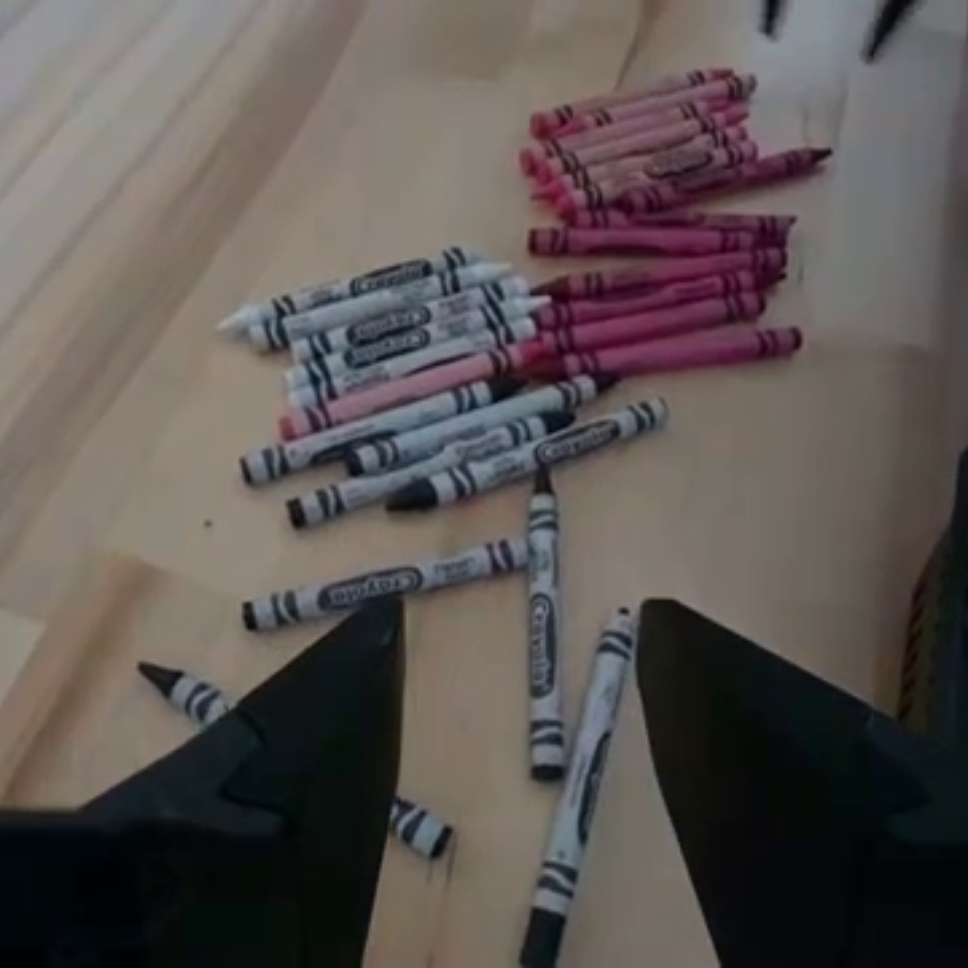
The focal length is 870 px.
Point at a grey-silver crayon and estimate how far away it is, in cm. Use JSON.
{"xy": [566, 848], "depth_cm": 20.6}
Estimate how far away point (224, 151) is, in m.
0.33
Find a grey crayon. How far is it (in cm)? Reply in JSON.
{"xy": [493, 560], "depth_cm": 24.3}
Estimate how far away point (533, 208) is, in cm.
32.0
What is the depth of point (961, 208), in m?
0.33
